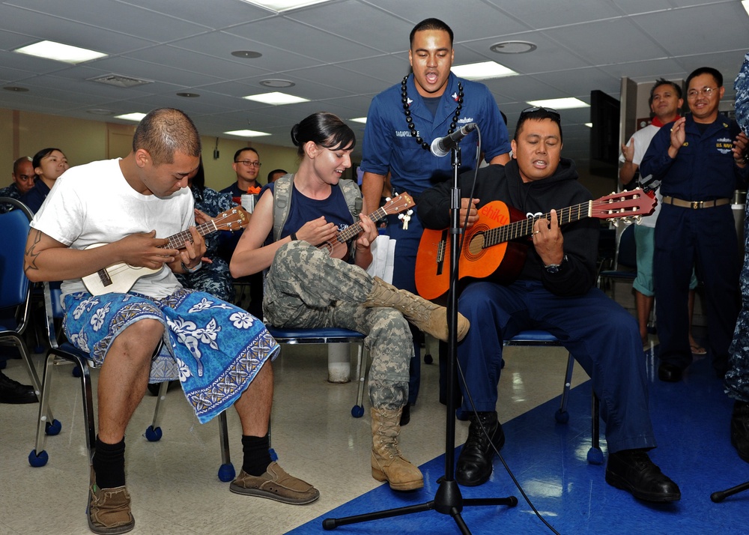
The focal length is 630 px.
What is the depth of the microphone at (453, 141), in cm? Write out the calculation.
Edge pixels: (434, 155), (473, 122)
True size parallel to the image plane ~ 13.7 cm
Size in the image = sqrt((473 - 434)**2 + (155 - 122)**2) = 51 px
Depth = focal length * true size / size in the image = 630 * 13.7 / 51 = 169.2 cm
